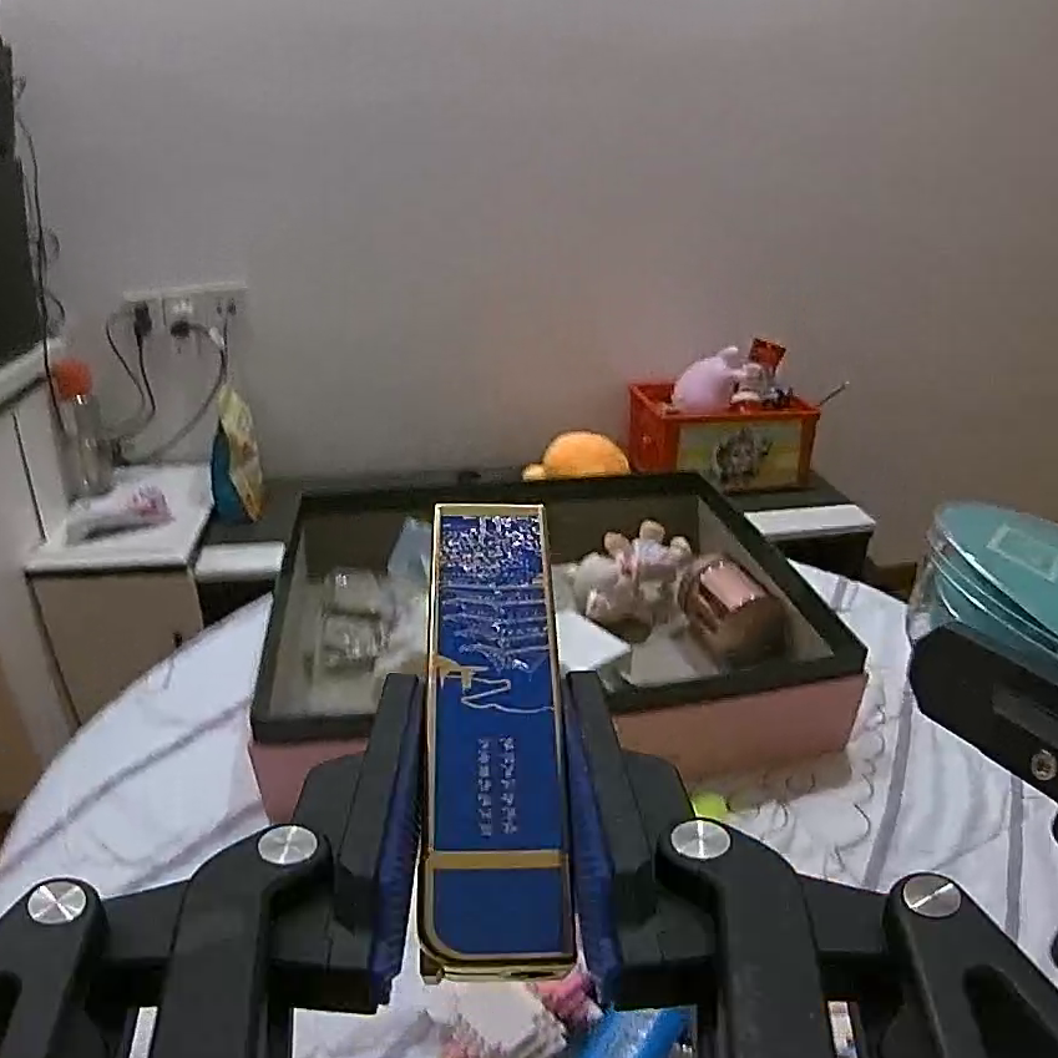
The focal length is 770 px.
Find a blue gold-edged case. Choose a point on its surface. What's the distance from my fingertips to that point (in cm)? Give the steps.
Where the fingertips would meet: at (480, 698), depth ~ 13.1 cm
Blue gold-edged case: at (497, 855), depth ~ 9.0 cm
Forward = object depth - fingertip depth = 9.0 - 13.1 = -4.1 cm
Right of the fingertips ~ 0.2 cm
Down from the fingertips ~ 1.1 cm
Straight-line distance = sqrt(forward**2 + right**2 + down**2) = sqrt((-4.1)**2 + 0.2**2 + 1.1**2) = 4.2 cm
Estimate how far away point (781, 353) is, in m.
1.466
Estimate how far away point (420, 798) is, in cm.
9.6
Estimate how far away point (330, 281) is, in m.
1.350
